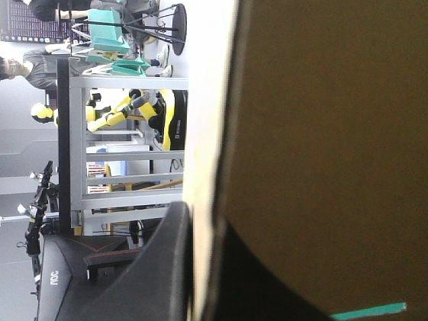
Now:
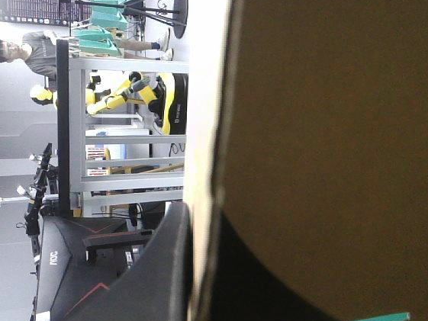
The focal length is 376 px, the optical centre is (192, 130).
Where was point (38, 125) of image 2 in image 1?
[39, 143]
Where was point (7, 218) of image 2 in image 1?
[7, 237]
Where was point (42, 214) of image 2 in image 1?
[42, 233]
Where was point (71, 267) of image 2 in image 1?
[72, 287]
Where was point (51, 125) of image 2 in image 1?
[52, 143]
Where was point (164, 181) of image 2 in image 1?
[165, 198]
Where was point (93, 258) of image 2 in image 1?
[94, 278]
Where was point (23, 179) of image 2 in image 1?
[23, 197]
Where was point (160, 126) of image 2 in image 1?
[160, 142]
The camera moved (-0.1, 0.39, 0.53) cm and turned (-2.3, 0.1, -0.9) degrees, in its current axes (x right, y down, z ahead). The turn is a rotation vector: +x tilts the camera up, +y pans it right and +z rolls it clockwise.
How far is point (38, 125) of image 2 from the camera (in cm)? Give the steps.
Same point in image 1: (39, 143)
Lens distortion: small
Without the rotation = (39, 143) rotated by (2.3, -0.1, 0.9) degrees = (38, 125)
Parallax in x = 38 - 38 = 0 px, too small to triangulate
Depth by eye ≈ 465.0 cm
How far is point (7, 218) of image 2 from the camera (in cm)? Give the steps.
Same point in image 1: (7, 237)
Lens distortion: small
Without the rotation = (7, 237) rotated by (2.3, -0.1, 0.9) degrees = (7, 218)
Parallax in x = 7 - 7 = 0 px, too small to triangulate
Depth by eye ≈ 393.5 cm
